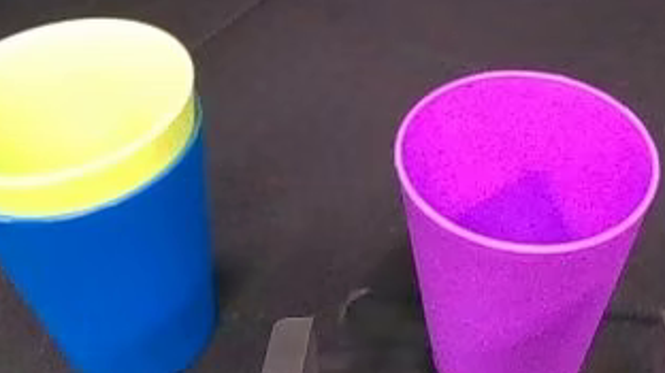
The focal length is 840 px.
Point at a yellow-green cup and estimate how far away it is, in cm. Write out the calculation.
Pixel: (65, 109)
Opposite edges: (6, 39), (212, 322)
Span in the image = √((212 - 6)² + (322 - 39)²) = 350 px
Actual span ≈ 9.9 cm
Distance = focal length × actual span / span in the image = 840 × 9.9 / 350 = 23.8 cm
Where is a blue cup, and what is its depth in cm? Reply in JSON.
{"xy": [107, 265], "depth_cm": 20.0}
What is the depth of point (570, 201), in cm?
24.2
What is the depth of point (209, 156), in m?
0.32
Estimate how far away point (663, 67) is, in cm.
37.0
